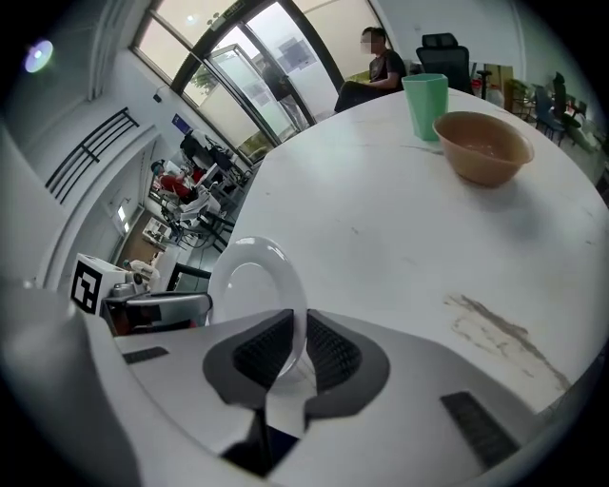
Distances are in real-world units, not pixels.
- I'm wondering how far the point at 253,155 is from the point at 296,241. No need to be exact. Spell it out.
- Three hundred sixty-eight centimetres
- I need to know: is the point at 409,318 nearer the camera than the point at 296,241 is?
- Yes
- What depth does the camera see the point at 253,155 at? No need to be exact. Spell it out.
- Three hundred five centimetres
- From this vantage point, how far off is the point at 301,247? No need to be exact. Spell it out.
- Nineteen centimetres
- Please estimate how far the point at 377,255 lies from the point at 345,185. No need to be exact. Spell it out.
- Twelve centimetres
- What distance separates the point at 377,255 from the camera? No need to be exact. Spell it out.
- Thirteen centimetres
